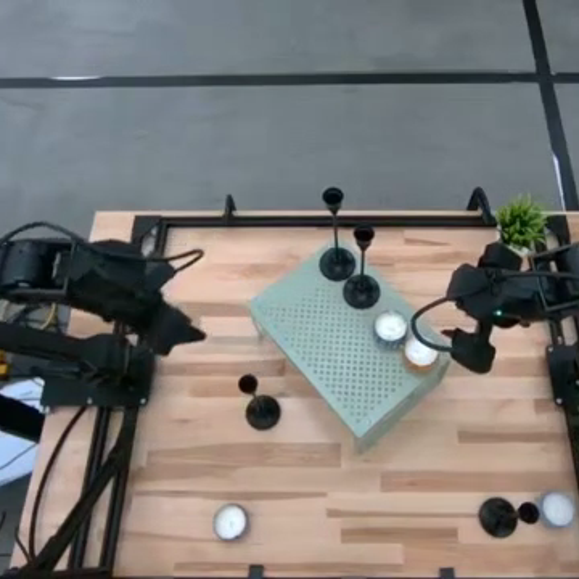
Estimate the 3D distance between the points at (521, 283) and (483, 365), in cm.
16.4
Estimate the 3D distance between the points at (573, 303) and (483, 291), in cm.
10.0
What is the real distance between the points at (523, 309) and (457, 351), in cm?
12.5
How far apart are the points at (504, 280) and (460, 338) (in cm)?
14.9
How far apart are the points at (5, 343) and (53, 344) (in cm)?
7.0
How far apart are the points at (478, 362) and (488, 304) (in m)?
0.135
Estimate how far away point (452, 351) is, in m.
0.713
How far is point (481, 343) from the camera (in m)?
0.712
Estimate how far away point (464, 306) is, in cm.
67.1
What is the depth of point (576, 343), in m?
0.924
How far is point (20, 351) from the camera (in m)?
0.850
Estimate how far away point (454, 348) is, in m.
0.714
